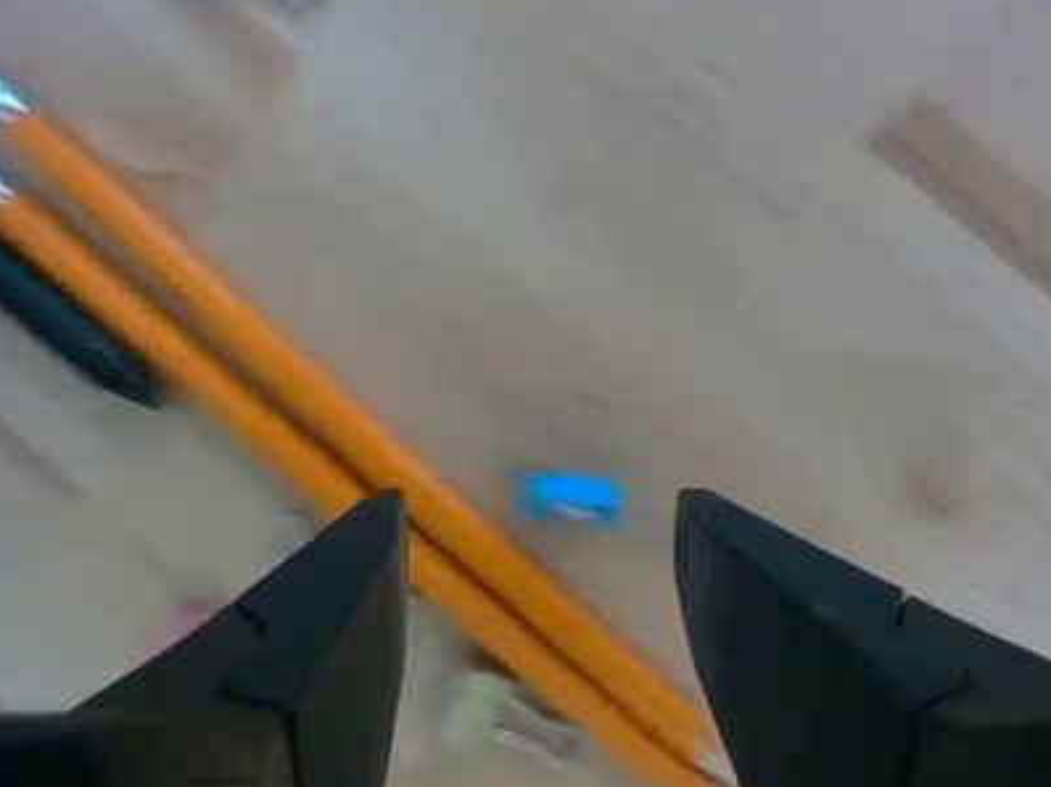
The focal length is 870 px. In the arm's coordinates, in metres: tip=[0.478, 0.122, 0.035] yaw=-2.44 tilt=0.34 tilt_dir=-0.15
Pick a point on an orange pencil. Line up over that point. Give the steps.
Orange pencil: at (246, 334)
Spot straight below the gripper: (590, 476)
Error right in the image ≈ -0.060 m
Error up in the image ≈ 0.022 m
Image right, in the arm's axes = (cos(yaw), sin(yaw)) = (cos(-2.44), sin(-2.44)) = (-0.764, -0.645)
Image up, in the arm's axes = (-sin(yaw), cos(yaw)) = (0.645, -0.764)
Move = error right × image right + error up × image up = -0.060 × (-0.764, -0.645) + 0.022 × (0.645, -0.764) = (0.060, 0.022) m
Target = tip + move = (0.478, 0.122) + (0.060, 0.022) = (0.538, 0.144) m
Distance to move = √(0.060² + 0.022²) = 0.064 m
Lined up before moving (within 0.02 m)? 0.064 ≥ 0.02, so no
